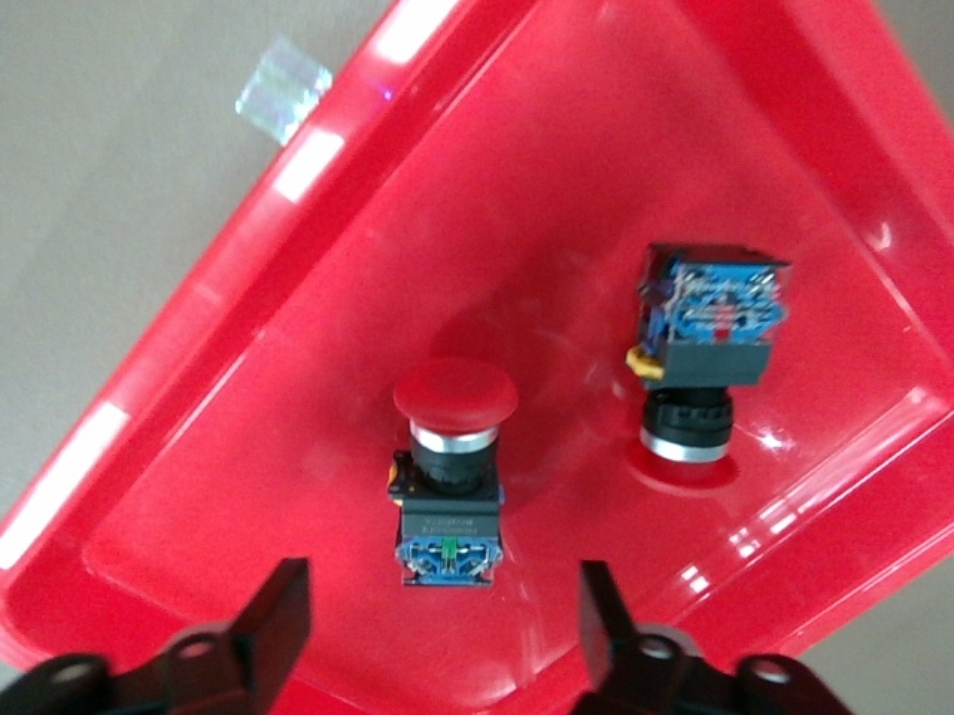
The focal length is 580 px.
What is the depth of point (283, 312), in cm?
18.8
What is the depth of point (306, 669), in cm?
25.8
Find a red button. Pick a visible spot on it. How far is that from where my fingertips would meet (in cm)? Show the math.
Where the fingertips would meet: pixel (445, 582), depth: about 16.4 cm
Red button: pixel (452, 395), depth: about 17.3 cm
Ahead = object depth - fingertip depth = 17.3 - 16.4 = 0.9 cm
Right of the fingertips: about 0.2 cm
Down from the fingertips: about -5.3 cm
Straight-line distance = sqrt(ahead^2 + right^2 + down^2) = sqrt(0.9^2 + 0.2^2 + (-5.3)^2) = 5.4 cm
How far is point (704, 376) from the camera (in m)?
0.172
